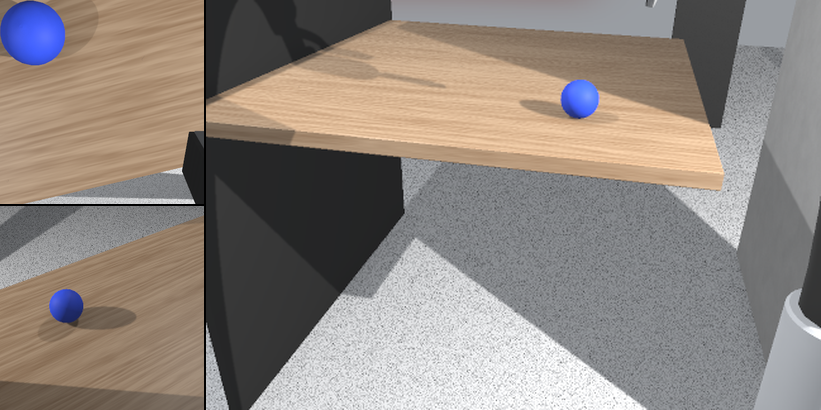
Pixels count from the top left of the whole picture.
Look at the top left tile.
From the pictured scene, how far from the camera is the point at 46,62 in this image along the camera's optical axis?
270 millimetres

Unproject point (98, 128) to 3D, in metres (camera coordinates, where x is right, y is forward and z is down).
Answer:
(-0.004, 0.303, 0.031)

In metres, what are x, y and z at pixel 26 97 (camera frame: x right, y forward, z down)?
(-0.092, 0.308, -0.006)

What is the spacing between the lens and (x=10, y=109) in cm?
31.1

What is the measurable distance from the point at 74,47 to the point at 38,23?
0.222ft

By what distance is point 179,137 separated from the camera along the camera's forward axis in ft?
0.970

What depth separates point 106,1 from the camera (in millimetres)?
294

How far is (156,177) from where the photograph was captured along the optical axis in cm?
99.9

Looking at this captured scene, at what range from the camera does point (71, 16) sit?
0.979ft

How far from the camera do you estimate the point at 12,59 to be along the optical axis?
307 millimetres

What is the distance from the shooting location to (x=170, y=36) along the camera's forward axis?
29.0 centimetres
